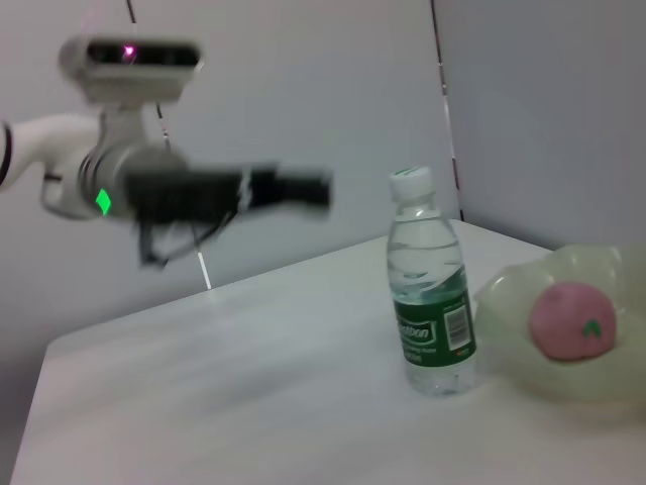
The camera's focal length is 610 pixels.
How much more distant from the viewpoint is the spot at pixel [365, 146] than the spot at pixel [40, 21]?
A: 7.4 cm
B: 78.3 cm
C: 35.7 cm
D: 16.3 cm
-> D
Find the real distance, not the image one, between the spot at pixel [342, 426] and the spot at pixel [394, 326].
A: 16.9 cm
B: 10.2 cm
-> A
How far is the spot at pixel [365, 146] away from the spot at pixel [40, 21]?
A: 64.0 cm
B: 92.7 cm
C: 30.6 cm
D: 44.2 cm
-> D
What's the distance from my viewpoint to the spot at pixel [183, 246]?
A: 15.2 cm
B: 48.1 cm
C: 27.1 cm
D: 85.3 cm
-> D
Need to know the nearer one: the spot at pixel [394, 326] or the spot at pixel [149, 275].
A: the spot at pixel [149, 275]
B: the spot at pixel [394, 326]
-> B
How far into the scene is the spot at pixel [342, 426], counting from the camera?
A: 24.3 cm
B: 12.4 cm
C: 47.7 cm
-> C
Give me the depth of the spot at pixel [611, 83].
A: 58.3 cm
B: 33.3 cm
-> A
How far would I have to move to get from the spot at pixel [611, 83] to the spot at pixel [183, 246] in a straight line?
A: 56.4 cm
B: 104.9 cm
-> A
